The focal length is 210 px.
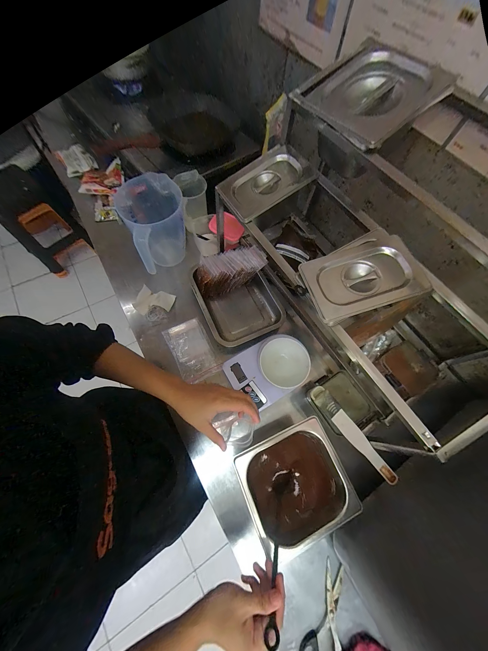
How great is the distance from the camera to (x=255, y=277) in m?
0.615

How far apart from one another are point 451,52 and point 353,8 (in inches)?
8.39

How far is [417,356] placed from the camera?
0.514m

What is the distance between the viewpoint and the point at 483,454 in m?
0.355

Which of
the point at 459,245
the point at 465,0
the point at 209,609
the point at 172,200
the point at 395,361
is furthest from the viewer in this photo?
the point at 172,200

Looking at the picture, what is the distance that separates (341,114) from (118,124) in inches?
26.10

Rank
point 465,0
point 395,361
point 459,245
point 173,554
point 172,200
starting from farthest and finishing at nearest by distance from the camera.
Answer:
point 173,554, point 172,200, point 395,361, point 459,245, point 465,0

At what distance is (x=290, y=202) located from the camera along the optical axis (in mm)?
472

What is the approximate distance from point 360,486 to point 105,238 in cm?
96.8

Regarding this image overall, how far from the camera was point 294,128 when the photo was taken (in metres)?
0.584

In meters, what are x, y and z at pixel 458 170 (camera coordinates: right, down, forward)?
(0.385, -0.278, 0.386)

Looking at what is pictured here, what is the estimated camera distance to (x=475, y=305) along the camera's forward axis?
1.491ft

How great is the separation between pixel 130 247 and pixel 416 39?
775 millimetres

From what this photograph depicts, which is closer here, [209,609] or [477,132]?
[209,609]

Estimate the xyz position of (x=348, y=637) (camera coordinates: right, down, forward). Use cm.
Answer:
(17.8, 53.1, 36.5)

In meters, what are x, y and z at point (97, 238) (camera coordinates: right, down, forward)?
(-0.470, -0.281, 0.690)

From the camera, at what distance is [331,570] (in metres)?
0.397

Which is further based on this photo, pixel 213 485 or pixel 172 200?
pixel 172 200

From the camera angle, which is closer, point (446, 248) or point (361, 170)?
point (361, 170)

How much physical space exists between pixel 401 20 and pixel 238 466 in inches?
31.79

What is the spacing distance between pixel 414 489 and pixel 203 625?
0.388 m

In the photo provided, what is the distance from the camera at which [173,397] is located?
12.99 inches

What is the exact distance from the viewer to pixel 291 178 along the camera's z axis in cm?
43.4
